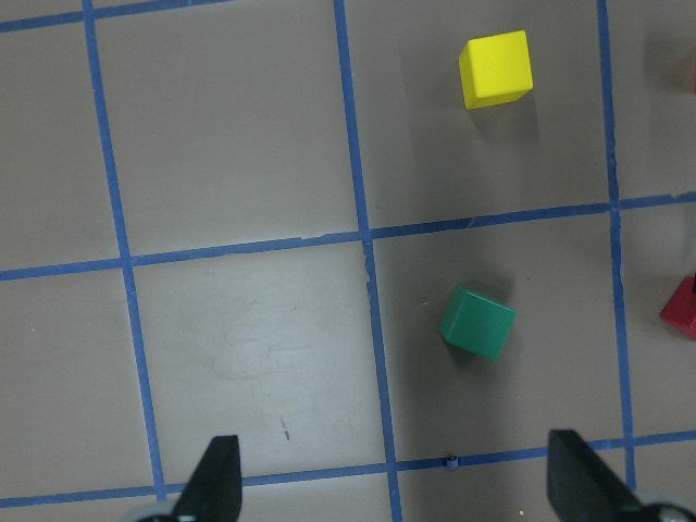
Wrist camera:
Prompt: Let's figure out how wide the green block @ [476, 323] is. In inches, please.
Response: 2.3 in

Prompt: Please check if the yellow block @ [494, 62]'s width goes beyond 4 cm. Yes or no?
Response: yes

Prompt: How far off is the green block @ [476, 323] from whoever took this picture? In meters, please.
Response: 0.455 m

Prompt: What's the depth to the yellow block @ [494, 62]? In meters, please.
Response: 0.434 m

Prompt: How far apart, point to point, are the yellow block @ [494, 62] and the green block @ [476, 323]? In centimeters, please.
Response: 22.9 cm

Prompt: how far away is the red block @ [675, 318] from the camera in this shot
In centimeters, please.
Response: 47.9 cm

